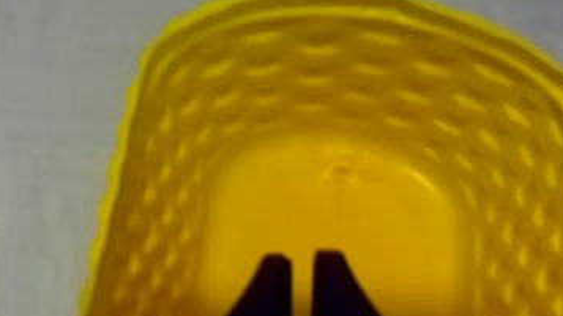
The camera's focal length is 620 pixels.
From the camera, how far is pixel (x=492, y=180), in mm? Reply in plain English.
Depth: 284 mm.
Which has the lower depth value, pixel (x=216, y=112) or pixel (x=305, y=168)? Reply in plain English.
Pixel (x=216, y=112).
What distance separates pixel (x=475, y=98) from the camera, in mm? Reply in plain English.
I'd estimate 262 mm.
Pixel (x=262, y=173) — depth, in mm? Reply in plain English.
Roughly 304 mm.
What's the camera depth reading for pixel (x=231, y=112), in mm? Reply in plain English.
I'd estimate 273 mm.
Has pixel (x=93, y=75) got more than 200 mm of space between it and the camera? Reply YES or NO.
YES.
how far apart pixel (x=475, y=98) and pixel (x=305, y=168)
(Unit: mm) Reply in plain English.
The distance is about 93 mm.
